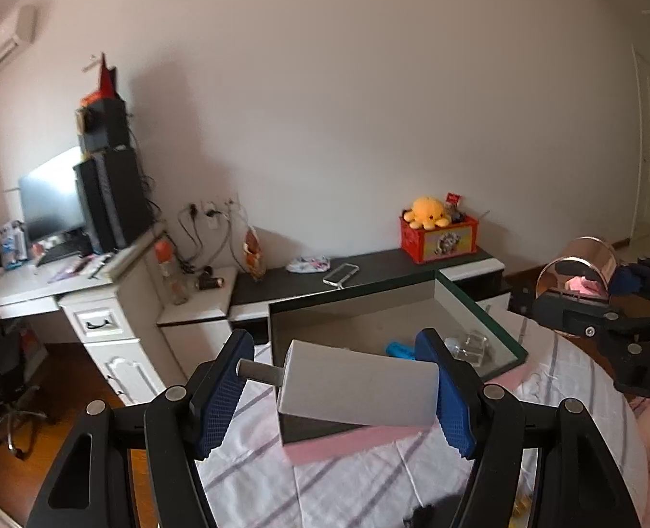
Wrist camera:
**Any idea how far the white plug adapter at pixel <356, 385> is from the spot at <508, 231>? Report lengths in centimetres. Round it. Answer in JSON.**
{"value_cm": 180}

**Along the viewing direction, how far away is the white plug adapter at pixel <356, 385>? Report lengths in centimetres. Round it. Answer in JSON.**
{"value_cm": 9}

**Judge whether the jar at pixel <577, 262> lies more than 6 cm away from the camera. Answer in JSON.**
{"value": true}

